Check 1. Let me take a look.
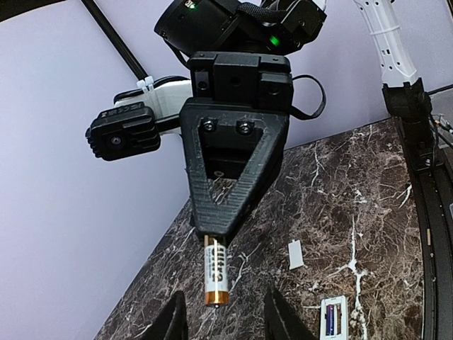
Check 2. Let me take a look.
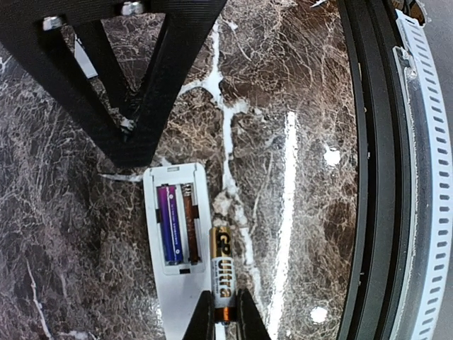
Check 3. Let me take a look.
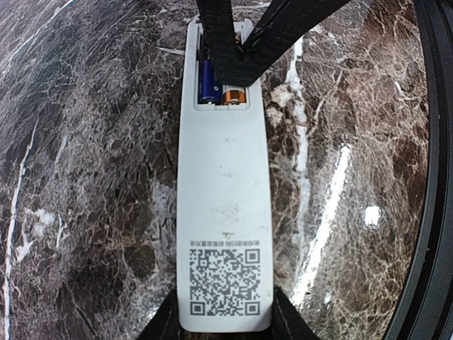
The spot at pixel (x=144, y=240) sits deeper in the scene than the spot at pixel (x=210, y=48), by 2.7 cm.
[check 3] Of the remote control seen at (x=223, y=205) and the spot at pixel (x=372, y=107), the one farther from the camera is the spot at pixel (x=372, y=107).
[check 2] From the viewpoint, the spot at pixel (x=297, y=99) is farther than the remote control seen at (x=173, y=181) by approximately 3.1 cm.
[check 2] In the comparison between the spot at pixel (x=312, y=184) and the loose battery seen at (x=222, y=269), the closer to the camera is the loose battery seen at (x=222, y=269).
